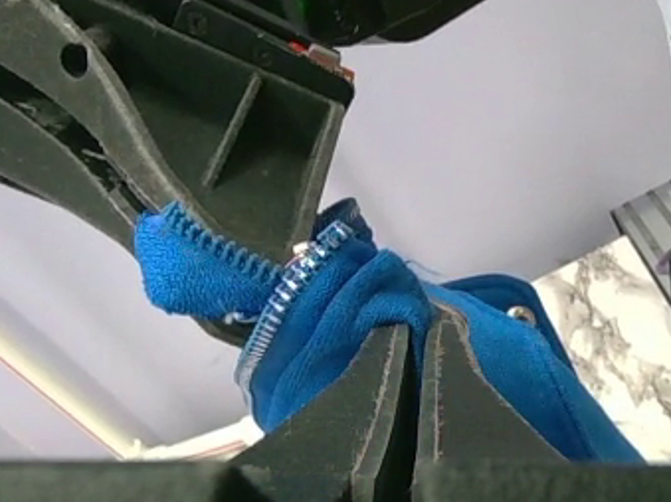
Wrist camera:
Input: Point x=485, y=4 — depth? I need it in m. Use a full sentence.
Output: In this image, the depth of point x=485, y=4 is roughly 0.722 m.
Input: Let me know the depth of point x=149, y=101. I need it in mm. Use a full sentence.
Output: In this image, the depth of point x=149, y=101 is roughly 203 mm.
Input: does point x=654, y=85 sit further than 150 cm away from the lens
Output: No.
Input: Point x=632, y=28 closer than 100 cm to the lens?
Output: Yes.
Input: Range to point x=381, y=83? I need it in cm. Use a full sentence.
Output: Seen from the camera, point x=381, y=83 lies at a depth of 76.4 cm.
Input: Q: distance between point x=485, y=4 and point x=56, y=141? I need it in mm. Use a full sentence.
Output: The segment joining point x=485, y=4 and point x=56, y=141 has a length of 603 mm.
